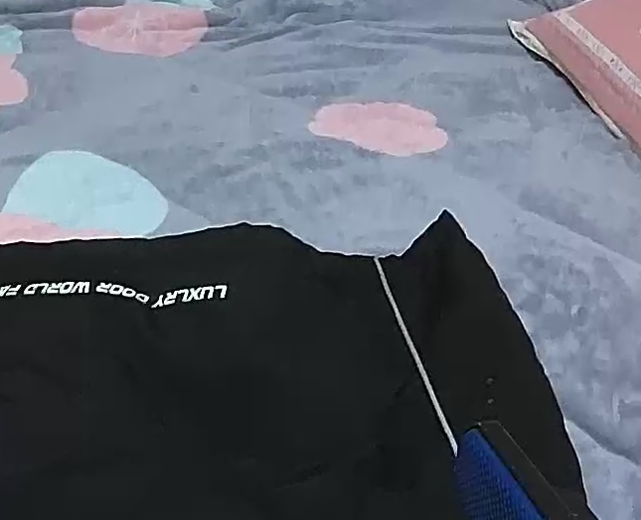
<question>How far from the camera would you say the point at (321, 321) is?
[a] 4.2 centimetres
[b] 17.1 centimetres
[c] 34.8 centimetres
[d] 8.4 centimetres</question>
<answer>c</answer>
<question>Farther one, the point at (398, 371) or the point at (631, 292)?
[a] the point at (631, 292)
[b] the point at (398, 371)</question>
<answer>a</answer>
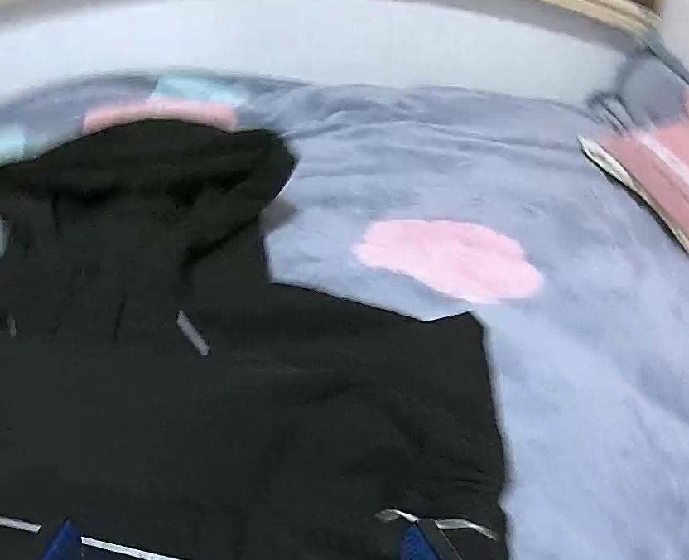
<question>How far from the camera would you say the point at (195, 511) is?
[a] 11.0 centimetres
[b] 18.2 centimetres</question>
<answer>b</answer>
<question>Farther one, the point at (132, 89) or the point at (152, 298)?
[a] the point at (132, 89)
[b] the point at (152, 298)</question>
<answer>a</answer>
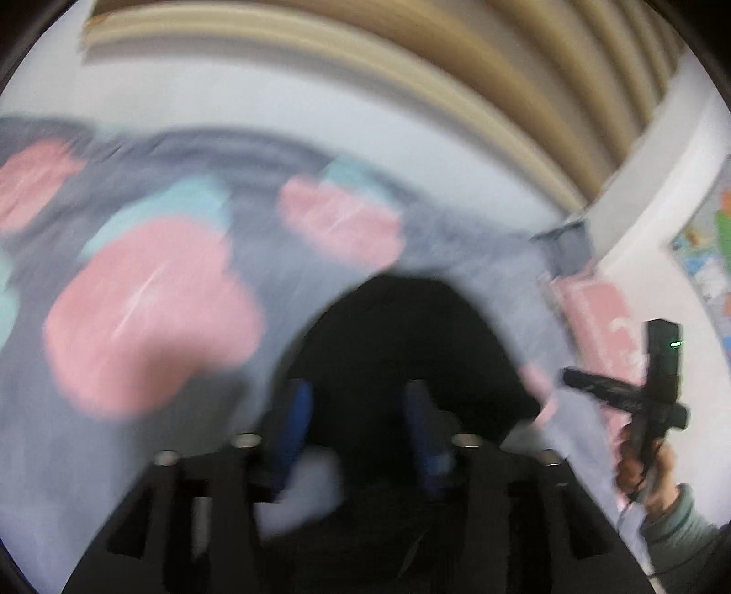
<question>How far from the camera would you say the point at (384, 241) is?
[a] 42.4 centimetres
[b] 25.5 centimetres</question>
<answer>a</answer>
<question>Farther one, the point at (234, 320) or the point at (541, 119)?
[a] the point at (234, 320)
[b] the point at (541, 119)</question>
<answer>b</answer>
